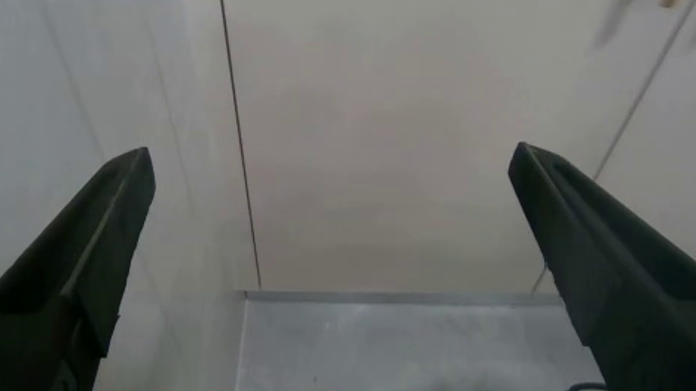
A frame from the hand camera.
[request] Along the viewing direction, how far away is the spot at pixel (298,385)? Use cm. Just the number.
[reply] 66.9
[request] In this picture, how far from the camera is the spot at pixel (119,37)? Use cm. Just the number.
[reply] 26.4
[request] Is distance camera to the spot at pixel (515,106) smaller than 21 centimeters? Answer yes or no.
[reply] No
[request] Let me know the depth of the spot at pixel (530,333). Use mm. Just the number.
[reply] 739
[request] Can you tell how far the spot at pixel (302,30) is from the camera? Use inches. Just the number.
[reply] 15.7
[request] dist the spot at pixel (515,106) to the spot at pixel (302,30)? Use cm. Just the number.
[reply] 20.3
